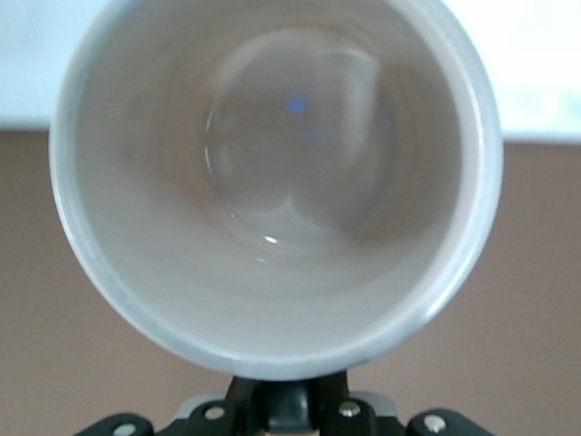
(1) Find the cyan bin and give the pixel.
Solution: No cyan bin visible.
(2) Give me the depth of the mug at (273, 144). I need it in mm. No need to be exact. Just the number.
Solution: 182
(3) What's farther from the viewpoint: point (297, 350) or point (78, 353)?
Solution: point (78, 353)
